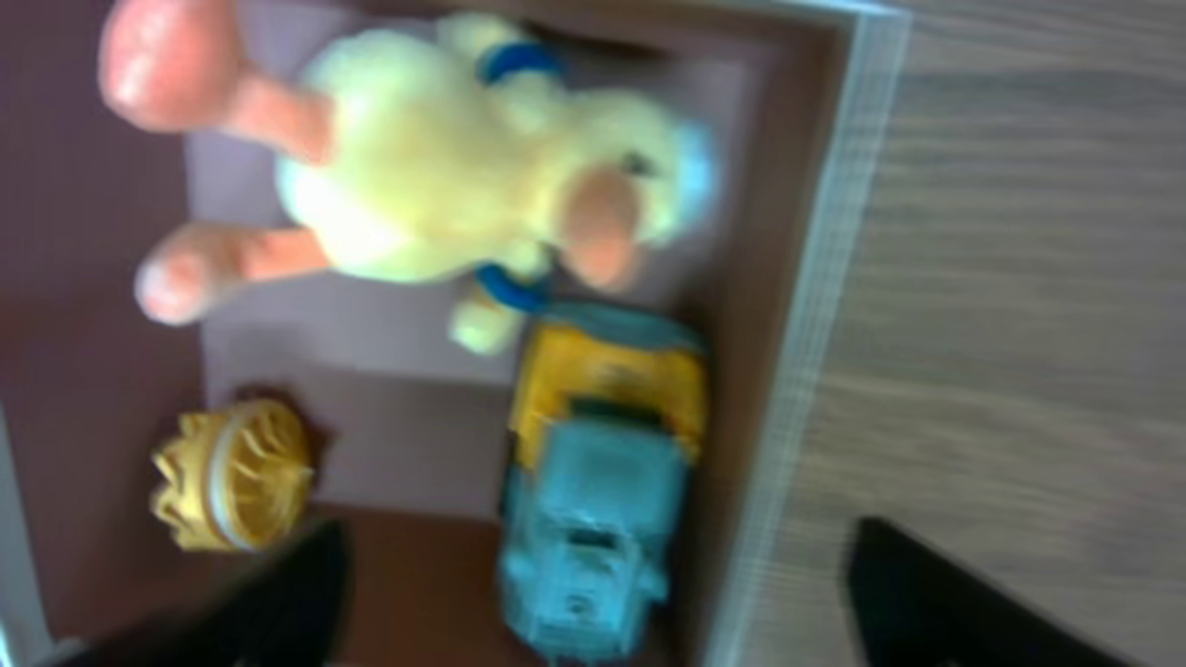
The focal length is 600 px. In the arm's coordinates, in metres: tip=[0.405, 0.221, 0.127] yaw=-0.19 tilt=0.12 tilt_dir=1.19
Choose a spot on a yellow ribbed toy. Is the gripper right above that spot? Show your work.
Yellow ribbed toy: pixel (232, 493)
Where the gripper would land: (582, 348)
Gap right in the picture ~ -0.114 m
Gap up in the picture ~ -0.048 m
Picture right, in the arm's axes = (cos(yaw), sin(yaw)) = (cos(-0.19), sin(-0.19)) = (0.982, -0.189)
Picture up, in the arm's axes = (-sin(yaw), cos(yaw)) = (0.189, 0.982)
Move = gap right * picture right + gap up * picture up = -0.114 * (0.982, -0.189) + (-0.048) * (0.189, 0.982) = (-0.121, -0.026) m
Goal = tip + move = (0.405, 0.221) + (-0.121, -0.026) = (0.284, 0.195) m
Distance to move = sqrt((-0.121)**2 + (-0.026)**2) = 0.124 m
Lined up (within 0.02 m)? 0.124 >= 0.02, so no
